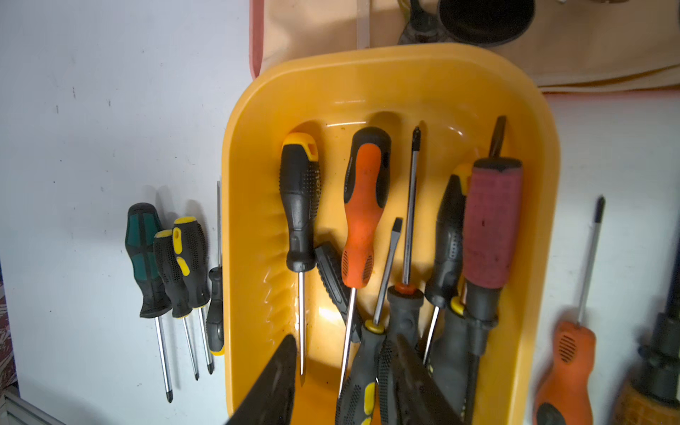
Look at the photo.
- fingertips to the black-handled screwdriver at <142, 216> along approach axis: 13.4 cm.
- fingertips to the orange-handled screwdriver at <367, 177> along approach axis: 8.1 cm.
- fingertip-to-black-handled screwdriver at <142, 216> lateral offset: Left: 18.8 cm.
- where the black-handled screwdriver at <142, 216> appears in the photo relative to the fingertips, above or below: Above.
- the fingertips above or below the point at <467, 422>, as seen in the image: Above.
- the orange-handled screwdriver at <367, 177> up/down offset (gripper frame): Up: 3.8 cm.
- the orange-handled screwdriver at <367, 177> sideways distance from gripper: Right: 1.6 cm.
